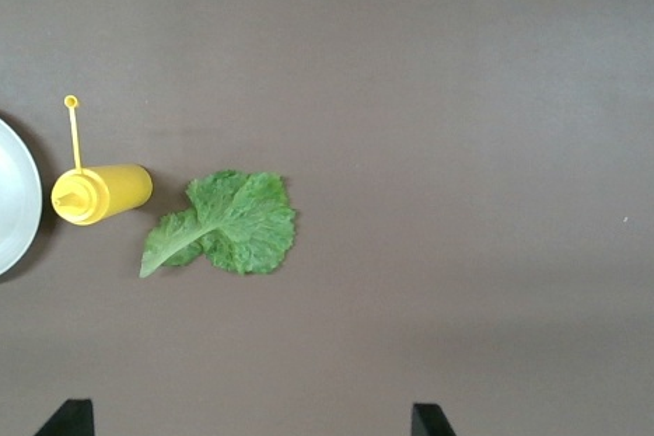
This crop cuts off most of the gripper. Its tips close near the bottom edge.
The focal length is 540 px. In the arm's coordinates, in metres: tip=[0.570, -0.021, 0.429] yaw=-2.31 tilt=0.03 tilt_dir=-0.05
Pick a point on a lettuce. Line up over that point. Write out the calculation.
Lettuce: at (227, 223)
Where the gripper would land: (287, 238)
Offset right in the picture ≈ -0.062 m
Offset up in the picture ≈ 0.018 m
Picture right, in the arm's axes = (cos(yaw), sin(yaw)) = (cos(-2.31), sin(-2.31)) = (-0.674, -0.739)
Picture up, in the arm's axes = (-sin(yaw), cos(yaw)) = (0.739, -0.674)
Move = offset right × picture right + offset up × picture up = -0.062 × (-0.674, -0.739) + 0.018 × (0.739, -0.674) = (0.055, 0.034) m
Target = tip + move = (0.570, -0.021) + (0.055, 0.034) = (0.625, 0.013) m
Distance to move = √(0.055² + 0.034²) = 0.065 m
Lined up to begin with (within 0.02 m)? 0.065 ≥ 0.02, so no
